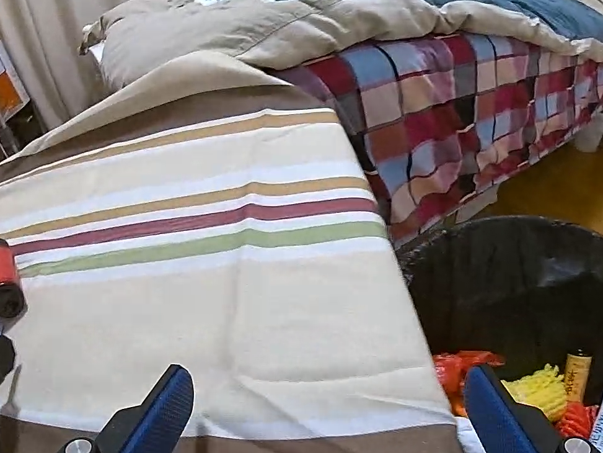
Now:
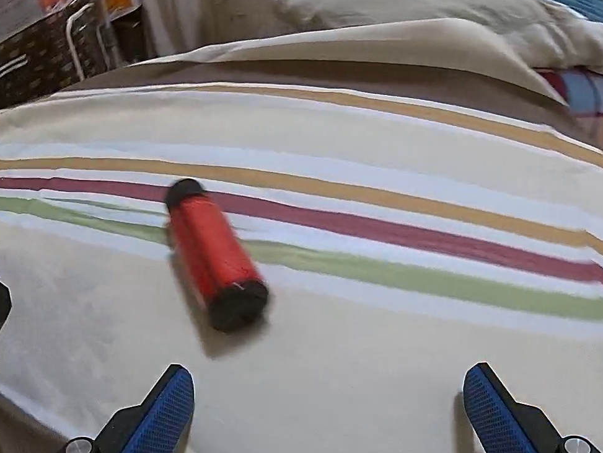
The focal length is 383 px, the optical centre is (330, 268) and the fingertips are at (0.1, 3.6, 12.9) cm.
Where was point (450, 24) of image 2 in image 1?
[177, 61]
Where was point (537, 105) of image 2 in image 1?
[263, 95]
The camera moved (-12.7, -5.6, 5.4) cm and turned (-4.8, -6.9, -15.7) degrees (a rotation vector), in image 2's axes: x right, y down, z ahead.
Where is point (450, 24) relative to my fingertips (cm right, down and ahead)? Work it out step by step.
In image 1: (177, 61)
Lens distortion: too large to triangulate
Depth by eye ≈ 21.8 cm
Right of the camera ≈ 8.4 cm
Down from the camera ≈ -17.0 cm
Offset = (right, down, depth) − fingertips = (8.4, -17.0, 21.8) − (0.1, 3.6, 12.9) = (8.3, -20.6, 8.9) cm
Would closing now pinch that exact spot? no
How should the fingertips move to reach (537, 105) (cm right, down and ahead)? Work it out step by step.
In image 1: (263, 95)
Lens distortion: too large to triangulate
Depth by eye ≈ 22.6 cm
Right of the camera ≈ 14.8 cm
Down from the camera ≈ -11.7 cm
Offset = (right, down, depth) − fingertips = (14.8, -11.7, 22.6) − (0.1, 3.6, 12.9) = (14.7, -15.3, 9.7) cm
Would closing now pinch that exact spot? no
